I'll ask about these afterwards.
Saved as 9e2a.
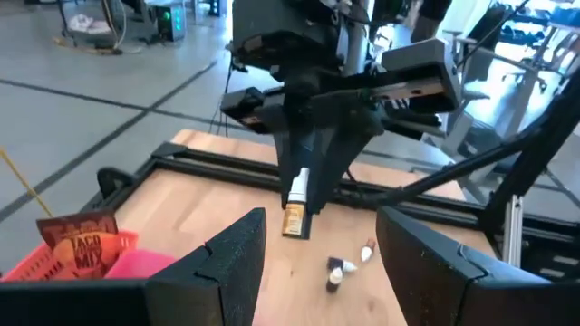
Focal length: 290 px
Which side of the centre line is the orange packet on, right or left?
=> Left.
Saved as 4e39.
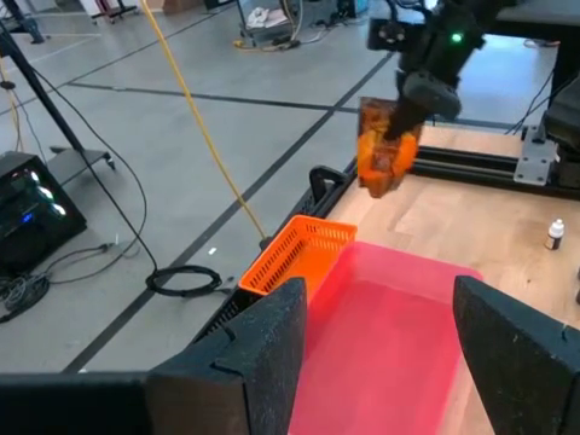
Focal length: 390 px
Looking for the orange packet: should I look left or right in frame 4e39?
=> Right.
